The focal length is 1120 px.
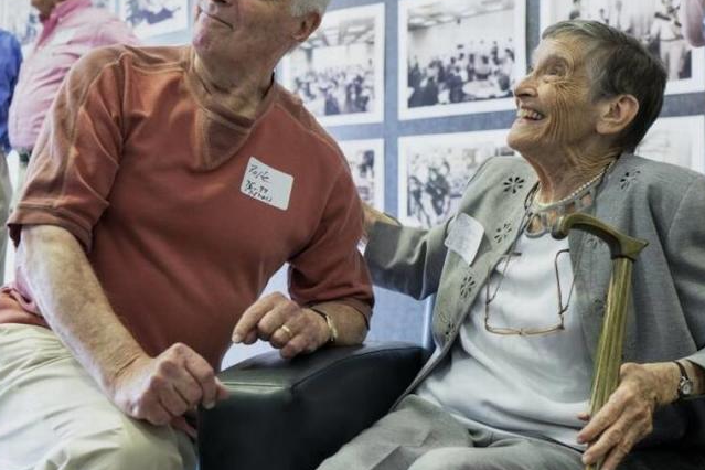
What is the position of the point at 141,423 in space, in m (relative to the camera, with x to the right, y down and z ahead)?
(-0.33, 0.30, 1.77)

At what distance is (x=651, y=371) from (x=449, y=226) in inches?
24.8

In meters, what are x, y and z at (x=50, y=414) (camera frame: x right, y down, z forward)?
(-0.48, 0.29, 1.80)

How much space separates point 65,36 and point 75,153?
243 centimetres

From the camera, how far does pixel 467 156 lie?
334 centimetres

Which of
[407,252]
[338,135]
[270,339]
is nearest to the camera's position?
[270,339]

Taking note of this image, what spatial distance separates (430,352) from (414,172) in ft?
4.49

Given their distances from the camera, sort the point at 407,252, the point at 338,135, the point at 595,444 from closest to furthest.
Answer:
the point at 595,444 → the point at 407,252 → the point at 338,135

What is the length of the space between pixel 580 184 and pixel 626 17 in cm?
97

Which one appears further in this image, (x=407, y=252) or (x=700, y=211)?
(x=407, y=252)

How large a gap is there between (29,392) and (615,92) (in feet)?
3.84

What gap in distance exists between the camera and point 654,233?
1.91m

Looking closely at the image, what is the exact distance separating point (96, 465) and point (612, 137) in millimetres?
1094

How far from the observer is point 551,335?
1.96 metres

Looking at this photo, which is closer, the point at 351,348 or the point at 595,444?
the point at 595,444

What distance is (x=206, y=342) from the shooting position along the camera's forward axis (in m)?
2.05

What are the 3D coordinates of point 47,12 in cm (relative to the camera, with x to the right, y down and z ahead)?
(-125, -91, 456)

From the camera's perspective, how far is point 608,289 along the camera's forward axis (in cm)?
188

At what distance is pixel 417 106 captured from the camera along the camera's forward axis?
11.5 feet

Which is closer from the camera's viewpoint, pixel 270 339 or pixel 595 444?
pixel 595 444

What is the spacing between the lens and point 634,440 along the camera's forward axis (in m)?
1.68

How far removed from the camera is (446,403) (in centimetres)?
208

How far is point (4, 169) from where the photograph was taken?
14.7ft
